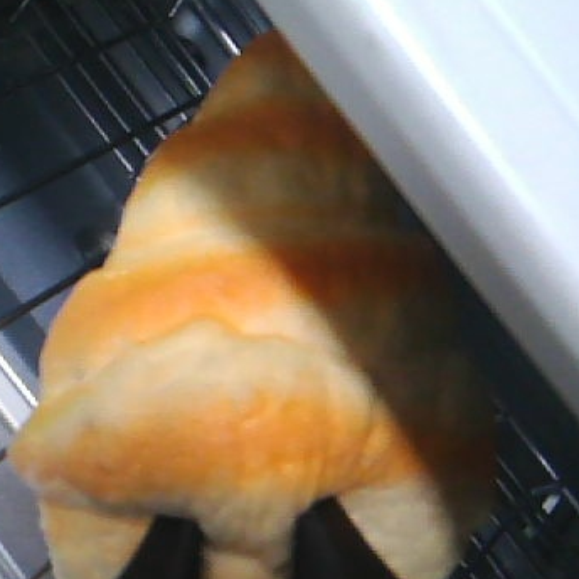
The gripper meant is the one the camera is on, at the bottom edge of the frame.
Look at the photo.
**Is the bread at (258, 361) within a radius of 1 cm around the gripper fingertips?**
No.

